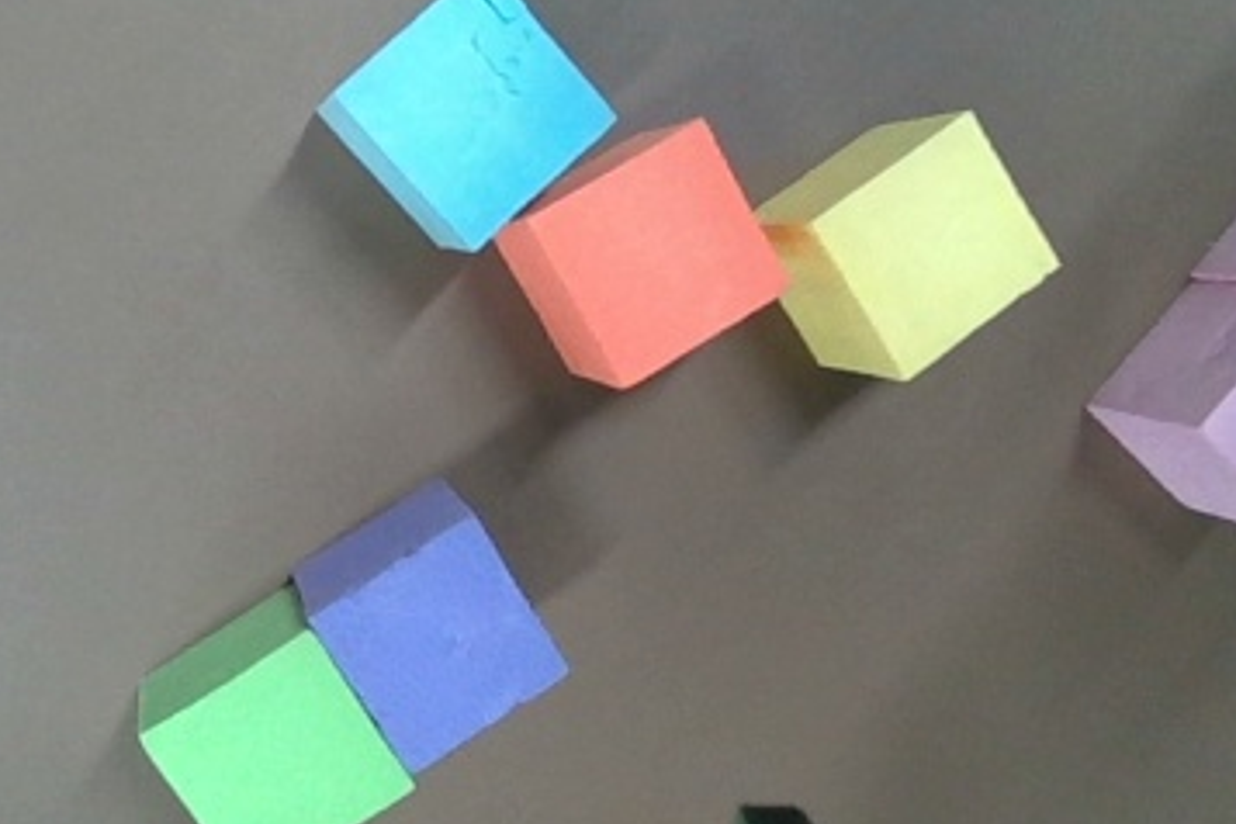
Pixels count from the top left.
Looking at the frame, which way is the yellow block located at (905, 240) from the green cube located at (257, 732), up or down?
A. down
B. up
B.

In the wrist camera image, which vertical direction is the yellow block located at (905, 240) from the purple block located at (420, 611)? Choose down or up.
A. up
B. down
A.

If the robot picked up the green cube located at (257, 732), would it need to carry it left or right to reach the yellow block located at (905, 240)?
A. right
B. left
A.

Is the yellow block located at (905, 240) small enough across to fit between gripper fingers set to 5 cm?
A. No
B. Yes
A.

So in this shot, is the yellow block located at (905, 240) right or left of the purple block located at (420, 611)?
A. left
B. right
B.

